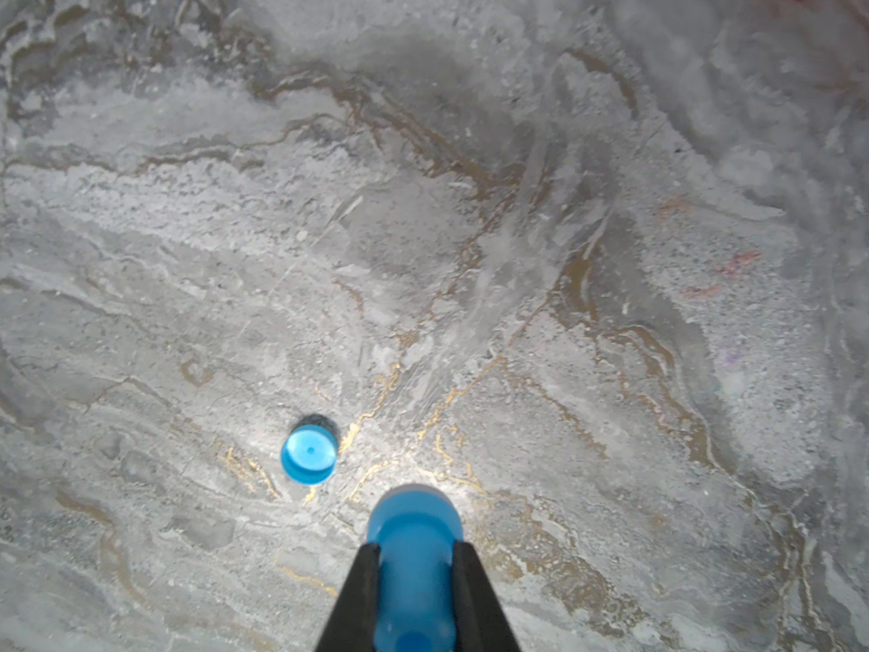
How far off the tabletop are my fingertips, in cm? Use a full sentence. The tool tip's height over the tabletop is 10 cm.
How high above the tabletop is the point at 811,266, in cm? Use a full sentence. Relative to the tabletop, the height of the point at 811,266 is 0 cm.
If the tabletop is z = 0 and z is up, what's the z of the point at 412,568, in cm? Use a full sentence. The point at 412,568 is 11 cm above the tabletop.
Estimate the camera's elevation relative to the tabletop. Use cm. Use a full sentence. The camera is 18 cm above the tabletop.
